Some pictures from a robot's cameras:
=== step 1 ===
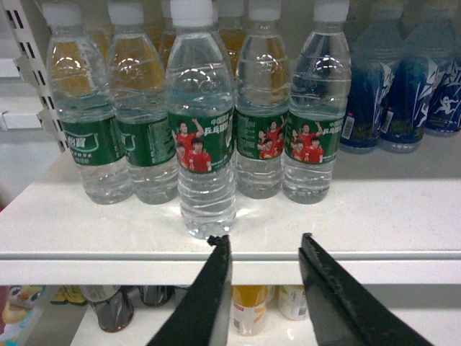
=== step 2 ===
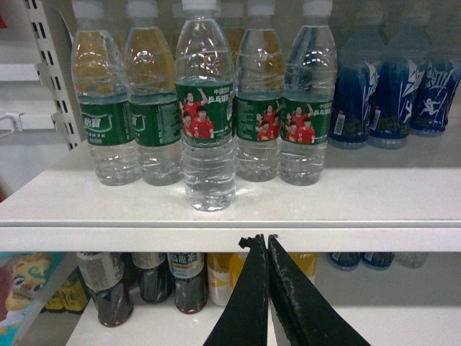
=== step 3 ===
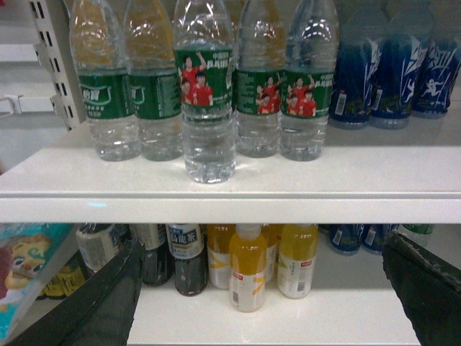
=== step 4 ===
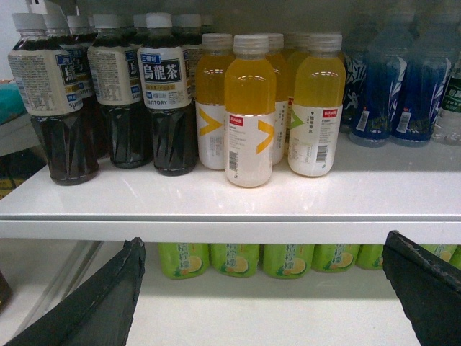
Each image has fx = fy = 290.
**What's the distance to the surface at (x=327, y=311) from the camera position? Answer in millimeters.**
522

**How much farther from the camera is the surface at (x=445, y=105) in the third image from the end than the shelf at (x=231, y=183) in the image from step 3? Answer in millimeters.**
192

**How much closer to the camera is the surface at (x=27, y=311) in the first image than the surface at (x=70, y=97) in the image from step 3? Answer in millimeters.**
146

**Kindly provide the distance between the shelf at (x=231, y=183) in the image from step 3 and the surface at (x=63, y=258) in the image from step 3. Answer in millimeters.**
467

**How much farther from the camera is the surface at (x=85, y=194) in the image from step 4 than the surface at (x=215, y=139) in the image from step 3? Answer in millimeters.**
63

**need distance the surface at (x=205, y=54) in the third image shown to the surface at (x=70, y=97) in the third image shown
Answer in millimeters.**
496

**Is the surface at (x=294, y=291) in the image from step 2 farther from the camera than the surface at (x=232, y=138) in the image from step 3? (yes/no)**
no

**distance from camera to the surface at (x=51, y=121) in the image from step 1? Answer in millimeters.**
595

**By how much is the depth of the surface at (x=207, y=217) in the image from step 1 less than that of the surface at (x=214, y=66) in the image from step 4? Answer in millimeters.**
63

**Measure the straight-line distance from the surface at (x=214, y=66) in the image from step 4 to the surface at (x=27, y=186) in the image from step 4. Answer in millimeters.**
307

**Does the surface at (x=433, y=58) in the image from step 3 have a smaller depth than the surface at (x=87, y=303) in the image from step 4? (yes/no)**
no

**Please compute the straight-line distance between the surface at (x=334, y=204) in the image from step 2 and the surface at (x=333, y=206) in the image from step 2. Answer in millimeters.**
5

